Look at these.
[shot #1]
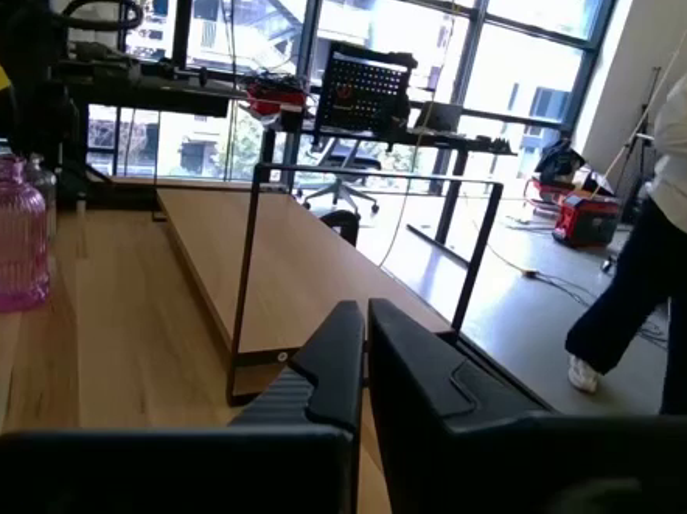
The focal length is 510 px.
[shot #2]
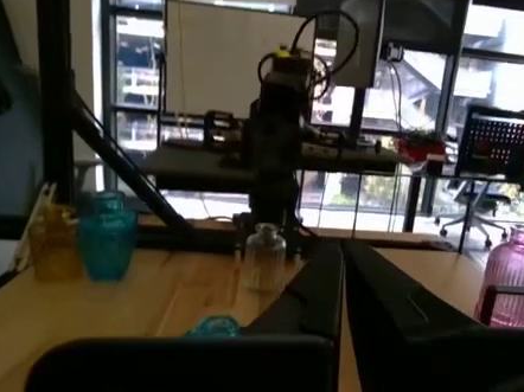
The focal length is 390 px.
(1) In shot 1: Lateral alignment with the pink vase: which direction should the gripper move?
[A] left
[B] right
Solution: [A] left
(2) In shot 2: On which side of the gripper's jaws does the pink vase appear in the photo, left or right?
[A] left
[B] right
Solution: [B] right
